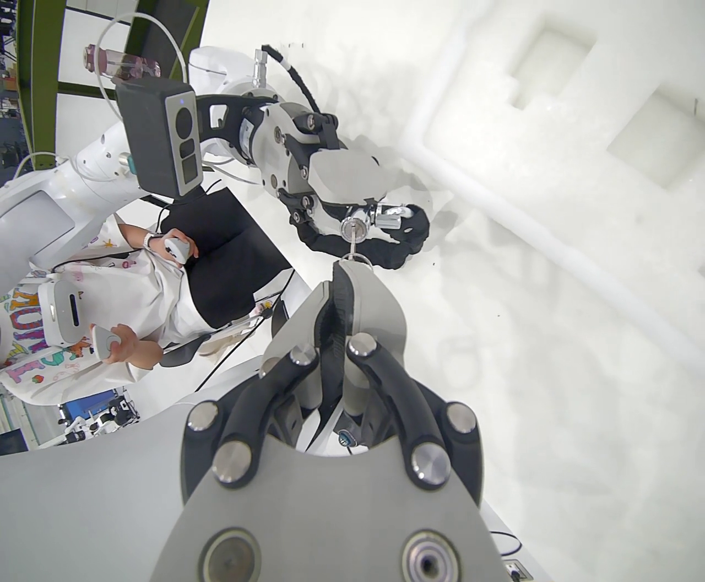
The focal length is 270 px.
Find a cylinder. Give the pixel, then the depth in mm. [352, 228], 178 millimeters
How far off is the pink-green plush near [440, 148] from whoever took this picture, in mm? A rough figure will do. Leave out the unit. not in this picture
